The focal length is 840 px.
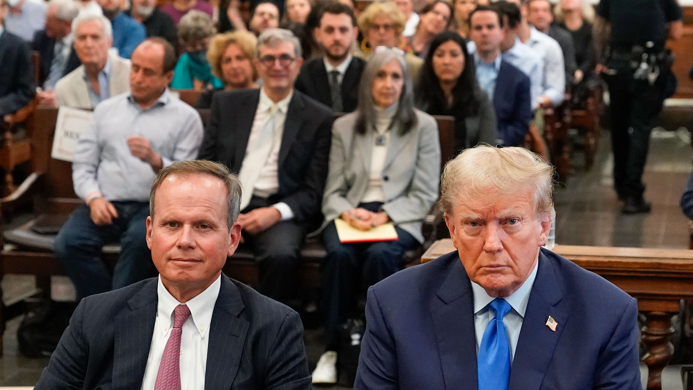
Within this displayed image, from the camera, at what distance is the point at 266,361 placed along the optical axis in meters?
2.02

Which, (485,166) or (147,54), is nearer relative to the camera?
(485,166)

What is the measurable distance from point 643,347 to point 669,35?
12.6 ft

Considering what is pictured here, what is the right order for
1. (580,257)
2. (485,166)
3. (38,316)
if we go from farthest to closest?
(38,316) > (580,257) > (485,166)

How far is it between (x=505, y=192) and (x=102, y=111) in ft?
9.39

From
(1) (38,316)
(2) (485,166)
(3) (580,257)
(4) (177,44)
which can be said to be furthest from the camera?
(4) (177,44)

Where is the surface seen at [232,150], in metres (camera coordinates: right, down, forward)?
(-0.56, -0.22, 4.14)

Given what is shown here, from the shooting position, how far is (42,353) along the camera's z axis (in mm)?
3951

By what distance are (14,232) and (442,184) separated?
9.32 feet

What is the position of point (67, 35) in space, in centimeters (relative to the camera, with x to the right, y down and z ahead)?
(-220, -125, 661)

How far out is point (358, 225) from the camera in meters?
3.84

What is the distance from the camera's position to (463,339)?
1.86 m

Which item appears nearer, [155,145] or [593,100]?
[155,145]

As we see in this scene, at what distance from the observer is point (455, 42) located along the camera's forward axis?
15.3 feet

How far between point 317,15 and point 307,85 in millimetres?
980

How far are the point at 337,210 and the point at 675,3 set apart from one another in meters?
3.72

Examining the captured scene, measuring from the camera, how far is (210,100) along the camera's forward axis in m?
4.83

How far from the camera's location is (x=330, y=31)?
5043mm

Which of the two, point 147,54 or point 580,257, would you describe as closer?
point 580,257

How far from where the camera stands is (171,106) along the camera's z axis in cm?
420

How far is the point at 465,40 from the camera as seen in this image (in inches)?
214

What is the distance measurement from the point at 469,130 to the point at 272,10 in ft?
9.05

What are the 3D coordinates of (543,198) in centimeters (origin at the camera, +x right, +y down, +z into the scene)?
(44, 1, 187)
